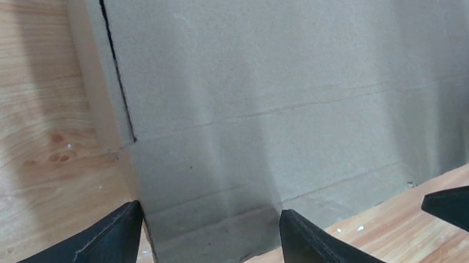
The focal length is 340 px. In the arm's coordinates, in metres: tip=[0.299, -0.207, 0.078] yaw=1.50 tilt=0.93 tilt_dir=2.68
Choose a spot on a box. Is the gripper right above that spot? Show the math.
Box: pixel (261, 88)
Where the gripper would land: (210, 212)
Gap right in the image ≈ 0.022 m
Gap up in the image ≈ 0.055 m
Image right, in the arm's axes = (cos(yaw), sin(yaw)) = (cos(1.50), sin(1.50)) = (0.071, 0.997)
Image up, in the arm's axes = (-sin(yaw), cos(yaw)) = (-0.997, 0.071)
Move = gap right × image right + gap up × image up = 0.022 × (0.071, 0.997) + 0.055 × (-0.997, 0.071) = (-0.053, 0.026) m
New position = tip + move = (0.299, -0.207) + (-0.053, 0.026) = (0.246, -0.181) m
Length of the move = √((-0.053)² + 0.026²) = 0.059 m
Lined up (within 0.02 m)? 0.059 ≥ 0.02, so no
